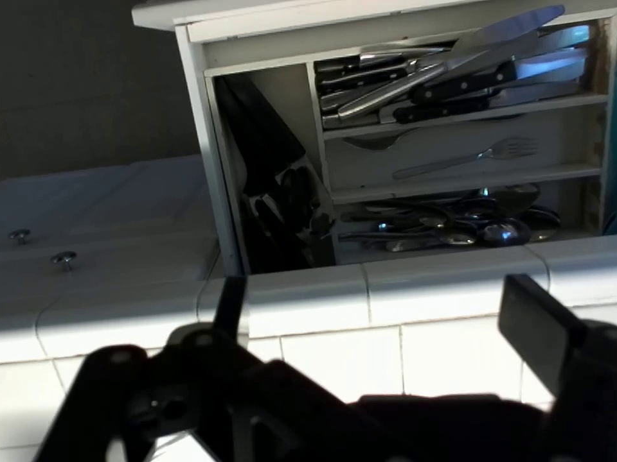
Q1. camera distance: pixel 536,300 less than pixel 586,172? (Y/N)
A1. Y.

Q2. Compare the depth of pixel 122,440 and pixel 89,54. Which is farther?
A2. Pixel 89,54.

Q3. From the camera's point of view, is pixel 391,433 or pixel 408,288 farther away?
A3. Pixel 408,288.

